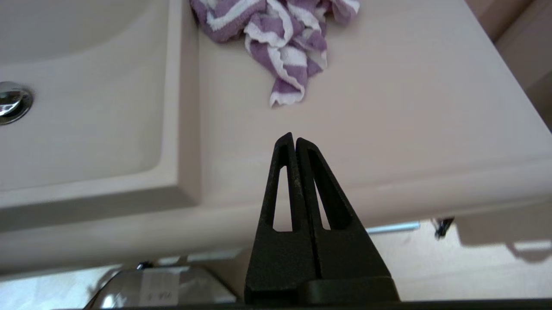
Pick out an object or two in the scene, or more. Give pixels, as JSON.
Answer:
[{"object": "towel", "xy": [280, 43]}, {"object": "bench", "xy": [409, 108]}]

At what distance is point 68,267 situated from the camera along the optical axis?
27.7 centimetres

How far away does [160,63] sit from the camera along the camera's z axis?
0.382 m
